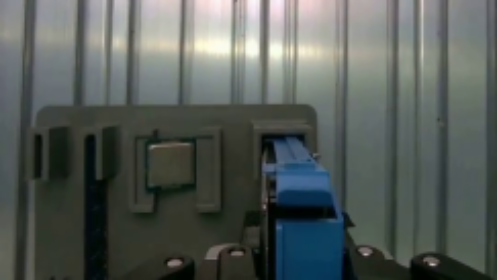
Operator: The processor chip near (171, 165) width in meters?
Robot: 0.032 m
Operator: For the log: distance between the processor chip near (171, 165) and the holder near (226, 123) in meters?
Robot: 0.049 m
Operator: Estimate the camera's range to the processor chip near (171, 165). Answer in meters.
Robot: 0.258 m
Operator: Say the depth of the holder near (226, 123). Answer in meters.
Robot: 0.269 m
